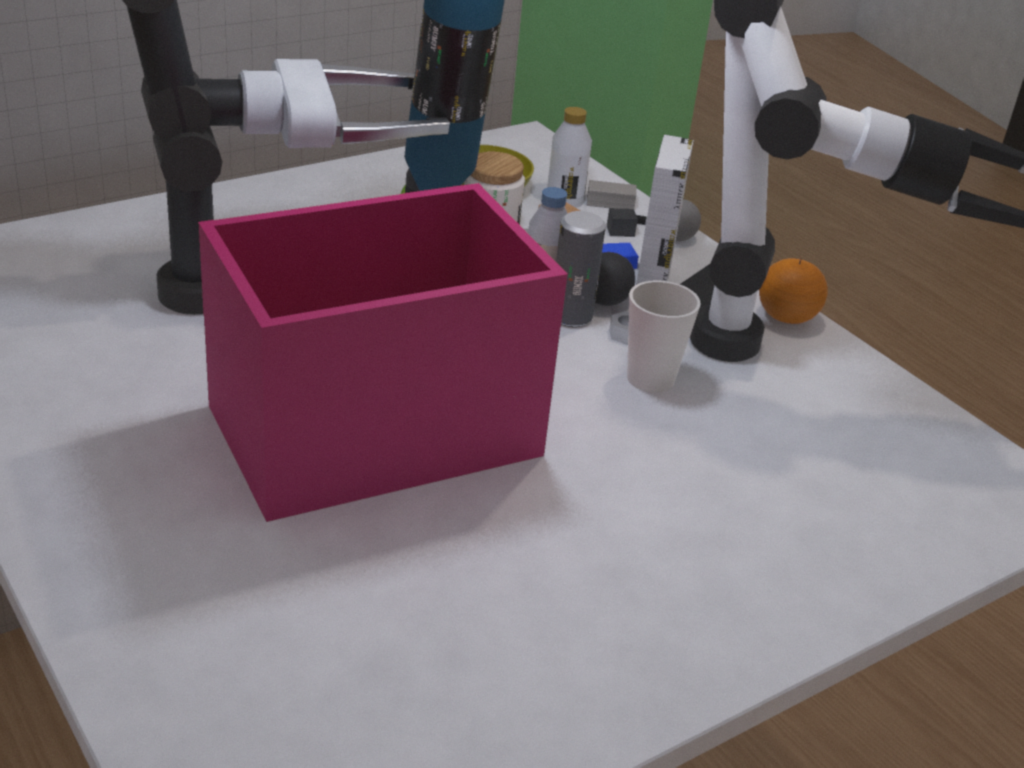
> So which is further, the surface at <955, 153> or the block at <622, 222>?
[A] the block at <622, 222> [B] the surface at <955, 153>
A
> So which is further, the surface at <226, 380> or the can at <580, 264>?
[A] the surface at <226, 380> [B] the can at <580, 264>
B
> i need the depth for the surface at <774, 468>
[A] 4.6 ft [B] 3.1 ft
A
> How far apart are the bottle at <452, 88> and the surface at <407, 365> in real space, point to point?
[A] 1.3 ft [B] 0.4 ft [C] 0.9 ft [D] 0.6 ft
A
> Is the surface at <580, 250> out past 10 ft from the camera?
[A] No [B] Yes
A
